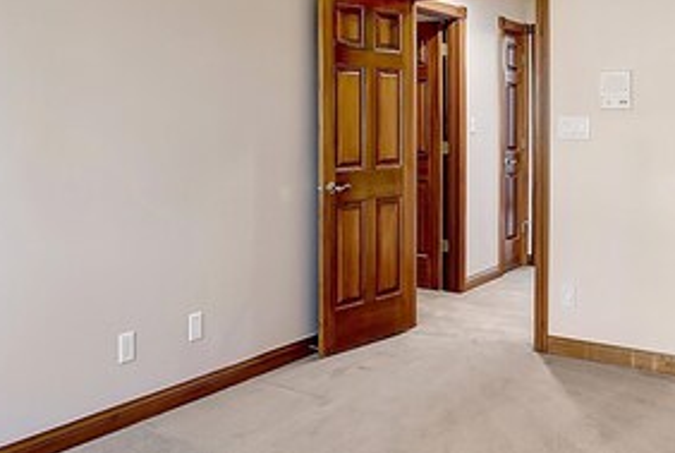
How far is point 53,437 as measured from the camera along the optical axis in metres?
3.09

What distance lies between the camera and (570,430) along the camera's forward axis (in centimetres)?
347

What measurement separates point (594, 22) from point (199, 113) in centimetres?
218

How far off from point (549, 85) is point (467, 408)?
71.6 inches

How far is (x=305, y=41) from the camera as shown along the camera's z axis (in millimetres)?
4278

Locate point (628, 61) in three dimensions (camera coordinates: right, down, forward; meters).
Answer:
(1.50, -0.87, 4.14)

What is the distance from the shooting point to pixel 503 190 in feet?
22.5

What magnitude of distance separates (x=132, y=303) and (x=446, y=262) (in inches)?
129

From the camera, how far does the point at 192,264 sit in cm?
368

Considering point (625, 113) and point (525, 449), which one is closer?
point (525, 449)

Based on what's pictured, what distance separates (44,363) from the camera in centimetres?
304

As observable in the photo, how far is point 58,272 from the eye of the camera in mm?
3047

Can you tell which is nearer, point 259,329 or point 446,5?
point 259,329

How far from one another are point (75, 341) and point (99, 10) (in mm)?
1333

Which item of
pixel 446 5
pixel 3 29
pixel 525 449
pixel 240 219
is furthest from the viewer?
pixel 446 5

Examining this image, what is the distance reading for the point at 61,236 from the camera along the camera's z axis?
9.95 ft

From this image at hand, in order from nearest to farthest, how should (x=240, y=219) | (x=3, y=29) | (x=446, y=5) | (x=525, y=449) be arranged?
(x=3, y=29) < (x=525, y=449) < (x=240, y=219) < (x=446, y=5)

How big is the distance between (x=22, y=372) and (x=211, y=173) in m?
1.25

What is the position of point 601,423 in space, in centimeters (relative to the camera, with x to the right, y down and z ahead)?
(110, 80, 355)

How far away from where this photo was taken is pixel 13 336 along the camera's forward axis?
2915 mm

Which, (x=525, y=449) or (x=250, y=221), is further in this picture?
(x=250, y=221)

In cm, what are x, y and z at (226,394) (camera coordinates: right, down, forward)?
(-54, 78, 382)

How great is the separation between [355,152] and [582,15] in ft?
4.70
